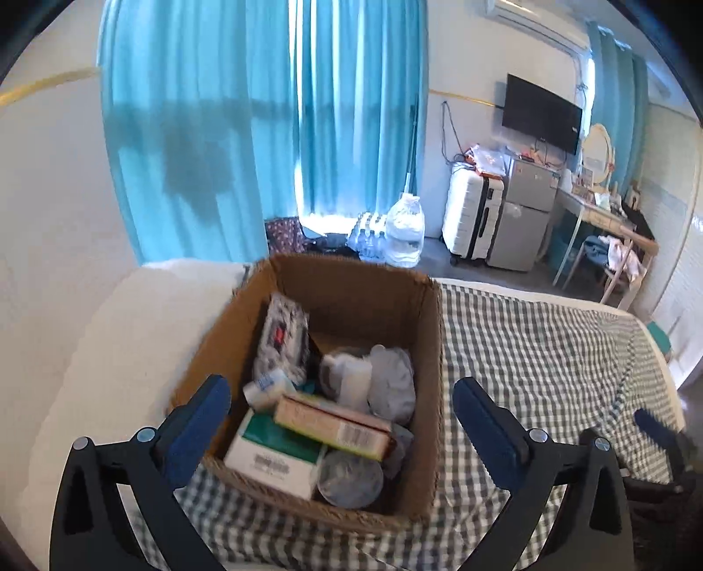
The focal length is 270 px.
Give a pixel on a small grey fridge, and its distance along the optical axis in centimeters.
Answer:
(523, 220), 141.3 centimeters

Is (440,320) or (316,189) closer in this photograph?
(440,320)

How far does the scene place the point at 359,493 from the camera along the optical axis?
19.5cm

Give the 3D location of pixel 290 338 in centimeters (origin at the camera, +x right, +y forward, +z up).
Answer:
(-5.8, 30.5, -4.4)

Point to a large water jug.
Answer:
(404,237)

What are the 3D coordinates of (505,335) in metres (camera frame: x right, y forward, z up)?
(0.293, 0.413, -0.063)

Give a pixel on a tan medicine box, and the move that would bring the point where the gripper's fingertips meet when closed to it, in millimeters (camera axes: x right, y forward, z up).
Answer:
(334, 424), offset (-5, 63, -62)

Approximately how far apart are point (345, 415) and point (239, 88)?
4.151 ft

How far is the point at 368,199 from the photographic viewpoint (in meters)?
1.990

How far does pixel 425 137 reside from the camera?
157.1cm

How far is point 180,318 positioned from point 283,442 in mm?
341

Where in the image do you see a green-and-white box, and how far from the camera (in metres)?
(273,457), 0.213 metres

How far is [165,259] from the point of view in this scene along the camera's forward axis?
743 mm

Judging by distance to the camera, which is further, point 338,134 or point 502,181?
point 338,134

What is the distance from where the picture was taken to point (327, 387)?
322 mm

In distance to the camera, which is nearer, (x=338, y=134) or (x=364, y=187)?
(x=338, y=134)

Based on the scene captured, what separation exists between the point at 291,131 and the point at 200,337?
1.701 m

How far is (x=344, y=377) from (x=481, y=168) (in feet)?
5.221

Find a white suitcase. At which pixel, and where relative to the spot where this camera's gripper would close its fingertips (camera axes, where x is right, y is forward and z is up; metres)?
[470,220], offset (0.810, 1.367, 0.533)

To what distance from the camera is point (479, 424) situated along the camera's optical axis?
7.9 cm

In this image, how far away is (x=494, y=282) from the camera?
1577mm

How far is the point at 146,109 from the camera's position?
18.25 inches

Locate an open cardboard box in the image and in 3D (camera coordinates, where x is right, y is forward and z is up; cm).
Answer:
[433,374], at (8.6, 23.6, -6.9)
